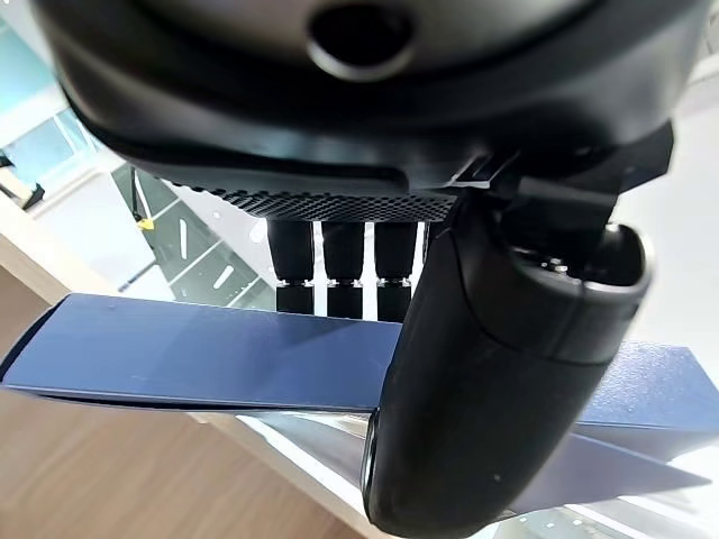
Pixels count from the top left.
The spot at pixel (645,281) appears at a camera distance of 62 millimeters.
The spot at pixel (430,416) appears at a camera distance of 77 millimeters.
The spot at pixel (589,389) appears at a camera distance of 68 millimeters.
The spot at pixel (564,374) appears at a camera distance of 64 millimeters.
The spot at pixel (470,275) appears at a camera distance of 64 millimeters.
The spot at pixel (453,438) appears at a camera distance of 76 millimeters.
